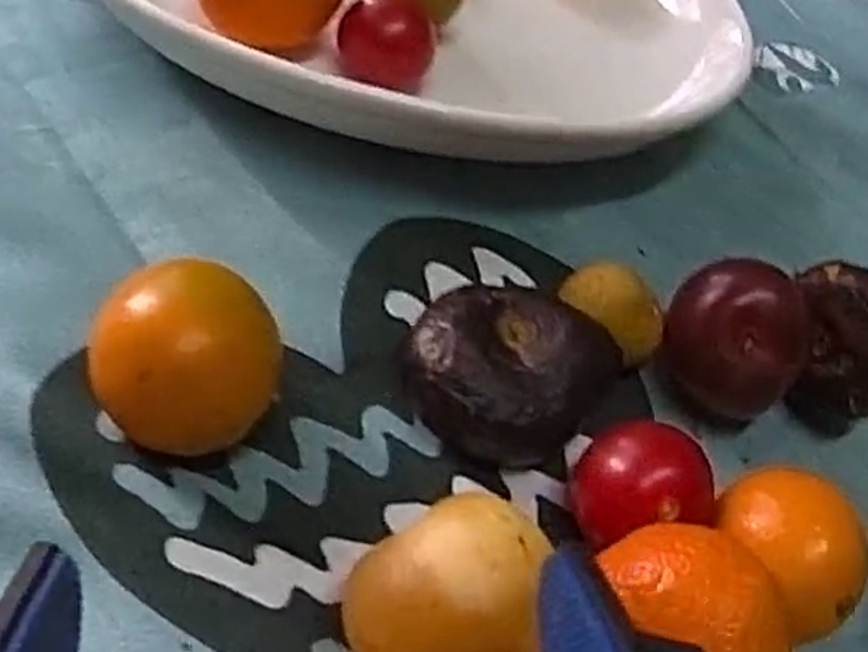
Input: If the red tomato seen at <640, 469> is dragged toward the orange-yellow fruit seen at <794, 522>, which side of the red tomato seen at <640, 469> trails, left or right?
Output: Left
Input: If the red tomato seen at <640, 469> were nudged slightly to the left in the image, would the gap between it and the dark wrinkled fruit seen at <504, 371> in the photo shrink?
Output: Yes
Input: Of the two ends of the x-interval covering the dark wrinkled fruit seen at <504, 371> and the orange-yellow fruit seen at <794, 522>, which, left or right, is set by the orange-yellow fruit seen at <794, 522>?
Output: Right
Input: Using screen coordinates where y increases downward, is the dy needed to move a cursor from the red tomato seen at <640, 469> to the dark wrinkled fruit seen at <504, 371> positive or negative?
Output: Negative
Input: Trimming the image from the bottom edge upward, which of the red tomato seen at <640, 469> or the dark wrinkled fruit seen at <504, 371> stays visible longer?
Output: The dark wrinkled fruit
